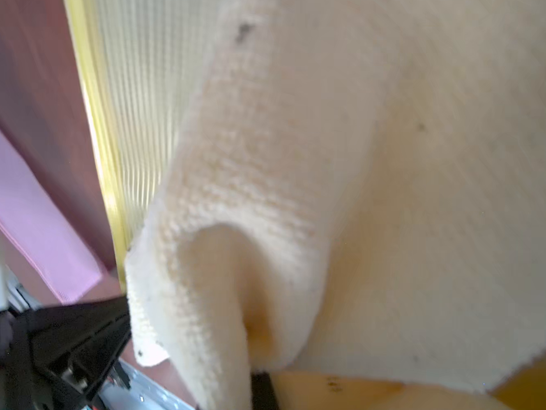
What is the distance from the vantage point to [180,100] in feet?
0.340

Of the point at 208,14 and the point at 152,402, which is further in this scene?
the point at 152,402

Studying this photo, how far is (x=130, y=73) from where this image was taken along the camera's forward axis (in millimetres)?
107

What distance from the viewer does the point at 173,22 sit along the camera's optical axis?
8.8 cm

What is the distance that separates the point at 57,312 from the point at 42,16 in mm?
180

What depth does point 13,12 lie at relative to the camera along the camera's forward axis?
0.401 ft

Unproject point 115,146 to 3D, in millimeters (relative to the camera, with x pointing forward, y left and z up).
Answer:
(136, 83, 28)

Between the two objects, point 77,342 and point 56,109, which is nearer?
point 56,109

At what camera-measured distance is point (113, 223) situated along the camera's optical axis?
0.173 metres

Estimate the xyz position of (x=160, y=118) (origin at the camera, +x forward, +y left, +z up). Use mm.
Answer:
(113, 48, 35)

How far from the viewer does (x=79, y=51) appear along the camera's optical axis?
0.357 ft

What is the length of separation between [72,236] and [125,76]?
0.193 metres

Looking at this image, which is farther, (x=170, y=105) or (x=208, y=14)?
(x=170, y=105)

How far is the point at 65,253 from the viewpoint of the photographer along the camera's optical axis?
0.875ft

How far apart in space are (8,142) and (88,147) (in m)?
0.114

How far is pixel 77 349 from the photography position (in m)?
0.181

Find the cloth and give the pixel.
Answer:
(415, 132)

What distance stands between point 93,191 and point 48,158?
4.5cm
